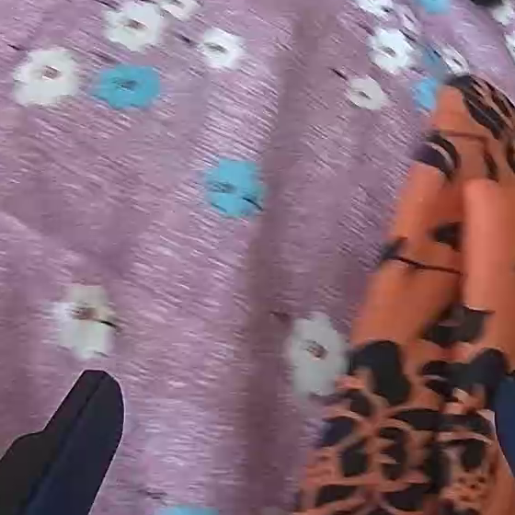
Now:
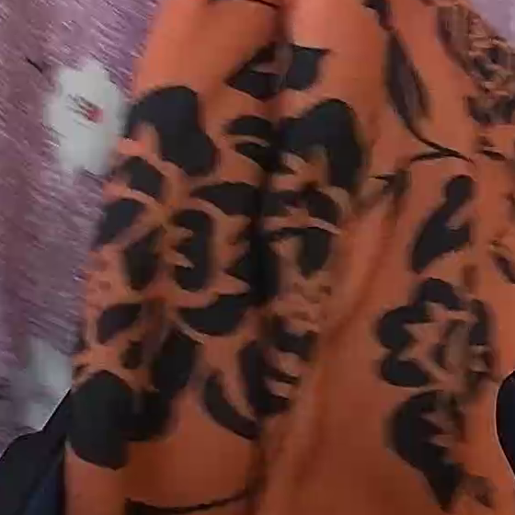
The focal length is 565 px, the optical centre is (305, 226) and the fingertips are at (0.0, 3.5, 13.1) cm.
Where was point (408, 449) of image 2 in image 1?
out of view
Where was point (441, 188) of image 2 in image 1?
out of view
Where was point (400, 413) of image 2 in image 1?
out of view
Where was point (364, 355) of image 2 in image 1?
out of view
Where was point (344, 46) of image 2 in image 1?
[502, 306]
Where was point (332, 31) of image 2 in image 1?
[494, 295]
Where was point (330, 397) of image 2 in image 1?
out of view
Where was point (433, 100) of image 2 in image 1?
out of view
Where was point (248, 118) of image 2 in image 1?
[435, 362]
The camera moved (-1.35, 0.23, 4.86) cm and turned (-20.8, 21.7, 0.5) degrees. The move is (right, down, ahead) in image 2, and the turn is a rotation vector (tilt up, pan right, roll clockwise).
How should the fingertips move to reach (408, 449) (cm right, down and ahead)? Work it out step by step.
Match in image 1: out of view, so can't triangulate
Depth ~ 11.5 cm
Right of the camera ~ 2.2 cm
Down from the camera ~ 4.9 cm
Offset = (right, down, depth) - fingertips = (2.2, 4.9, 11.5) - (0.0, 3.5, 13.1) = (2.2, 1.4, -1.6) cm
Between the fingers? maybe
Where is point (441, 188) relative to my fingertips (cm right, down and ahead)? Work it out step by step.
Match in image 1: out of view, so can't triangulate
Depth ~ 14.2 cm
Right of the camera = (x - centre x) * depth / focal length = (441 - 305) * 14.2 / 565 = 3.4 cm
Down from the camera = (y - centre y) * depth / focal length = (188 - 226) * 14.2 / 565 = -1.0 cm
Offset = (right, down, depth) - fingertips = (3.4, -1.0, 14.2) - (0.0, 3.5, 13.1) = (3.4, -4.5, 1.1) cm
Between the fingers? no
